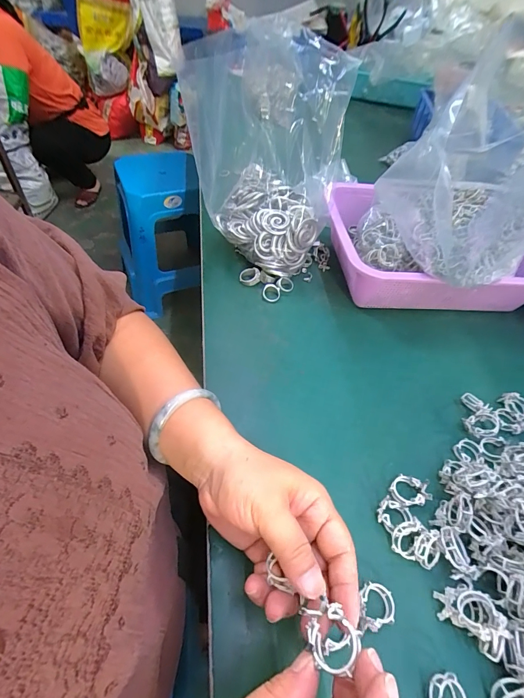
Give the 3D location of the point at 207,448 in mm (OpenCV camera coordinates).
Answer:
(-39, 70, 243)

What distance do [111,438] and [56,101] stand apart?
1.87 m

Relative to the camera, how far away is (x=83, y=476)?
0.574 ft

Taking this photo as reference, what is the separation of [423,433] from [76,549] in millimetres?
323

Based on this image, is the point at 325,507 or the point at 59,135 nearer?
the point at 325,507

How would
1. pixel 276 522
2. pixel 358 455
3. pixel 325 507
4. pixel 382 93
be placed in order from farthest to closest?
pixel 382 93 → pixel 358 455 → pixel 325 507 → pixel 276 522

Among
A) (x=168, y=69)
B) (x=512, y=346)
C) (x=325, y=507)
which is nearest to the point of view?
(x=325, y=507)

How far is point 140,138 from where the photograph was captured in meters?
2.20

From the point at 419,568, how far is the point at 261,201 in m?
0.48

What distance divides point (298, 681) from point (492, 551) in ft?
0.66

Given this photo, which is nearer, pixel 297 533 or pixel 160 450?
pixel 297 533

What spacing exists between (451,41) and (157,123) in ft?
5.43

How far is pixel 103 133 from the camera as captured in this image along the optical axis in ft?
5.42

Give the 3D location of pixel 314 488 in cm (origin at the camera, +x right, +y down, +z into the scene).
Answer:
(3.5, 9.4, 23.1)

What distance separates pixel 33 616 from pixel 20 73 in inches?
71.28

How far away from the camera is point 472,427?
13.96 inches

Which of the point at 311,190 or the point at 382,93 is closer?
the point at 311,190

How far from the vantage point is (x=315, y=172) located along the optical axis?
1.420ft

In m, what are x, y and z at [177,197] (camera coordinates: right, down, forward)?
(-0.267, -0.478, 1.084)

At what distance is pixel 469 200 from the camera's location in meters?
0.42

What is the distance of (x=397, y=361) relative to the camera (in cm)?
41.5

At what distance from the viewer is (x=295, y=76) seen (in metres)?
0.35

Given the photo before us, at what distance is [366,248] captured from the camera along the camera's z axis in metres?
0.44
